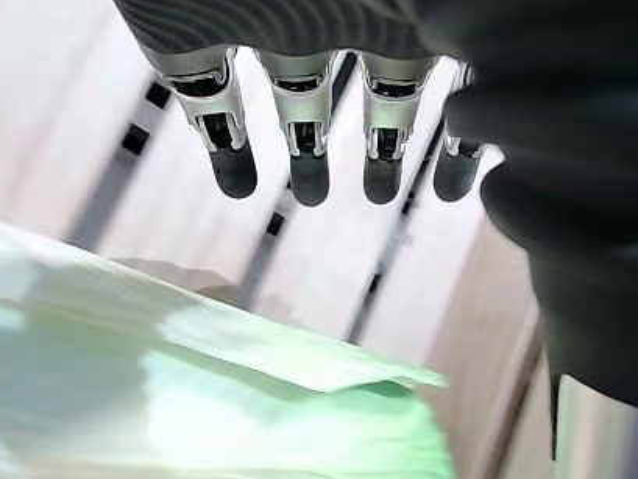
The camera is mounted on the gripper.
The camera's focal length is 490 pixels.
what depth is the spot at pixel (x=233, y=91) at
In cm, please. 13.4 cm
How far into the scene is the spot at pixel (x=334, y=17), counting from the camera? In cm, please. 8.4 cm
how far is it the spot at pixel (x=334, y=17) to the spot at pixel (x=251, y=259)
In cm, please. 17.4 cm
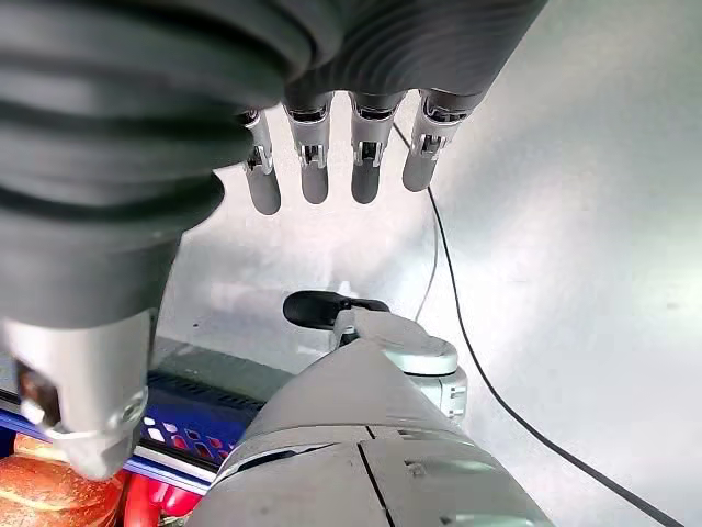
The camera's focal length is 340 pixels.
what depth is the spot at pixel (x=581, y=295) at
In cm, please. 57.5 cm
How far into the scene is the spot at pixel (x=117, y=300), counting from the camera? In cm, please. 4.7 cm
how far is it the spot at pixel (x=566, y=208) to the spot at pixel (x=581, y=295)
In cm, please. 14.7 cm
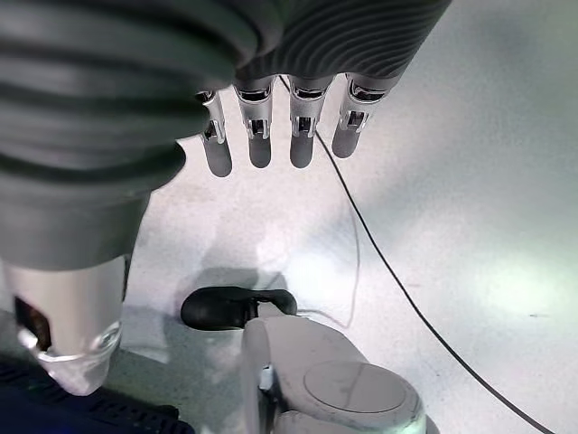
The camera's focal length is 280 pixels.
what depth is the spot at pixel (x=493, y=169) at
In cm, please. 57.3 cm
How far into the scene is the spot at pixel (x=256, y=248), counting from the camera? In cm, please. 53.0 cm
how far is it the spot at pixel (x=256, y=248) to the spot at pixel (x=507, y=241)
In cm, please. 48.0 cm
